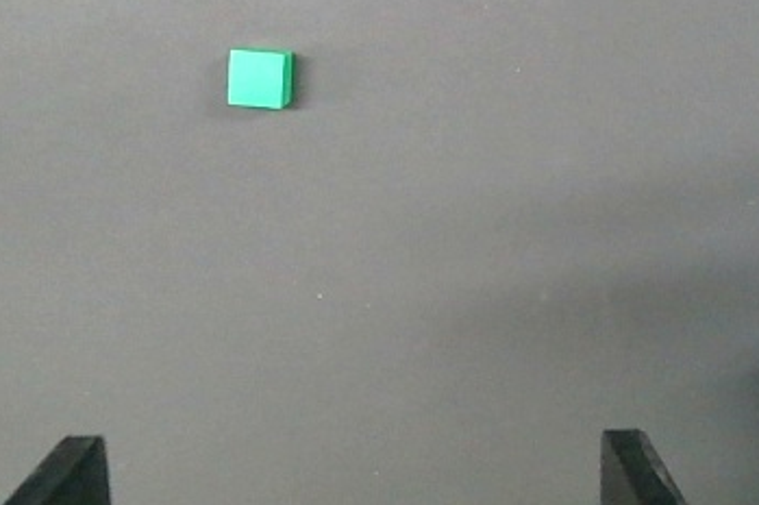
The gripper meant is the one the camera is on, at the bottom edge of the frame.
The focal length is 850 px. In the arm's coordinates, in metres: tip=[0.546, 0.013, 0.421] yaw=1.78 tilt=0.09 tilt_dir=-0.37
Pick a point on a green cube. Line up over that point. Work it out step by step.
Green cube: pixel (262, 75)
Where the gripper would land: (426, 161)
Offset right in the image ~ -0.104 m
Offset up in the image ~ 0.063 m
Image right, in the arm's axes = (cos(yaw), sin(yaw)) = (cos(1.78), sin(1.78)) = (-0.208, 0.978)
Image up, in the arm's axes = (-sin(yaw), cos(yaw)) = (-0.978, -0.208)
Move = offset right * image right + offset up * image up = -0.104 * (-0.208, 0.978) + 0.063 * (-0.978, -0.208) = (-0.040, -0.115) m
New position = tip + move = (0.546, 0.013) + (-0.040, -0.115) = (0.506, -0.102) m
Length of the move = sqrt((-0.040)**2 + (-0.115)**2) = 0.122 m
Lined up before the move (within 0.02 m)? 0.122 >= 0.02, so no
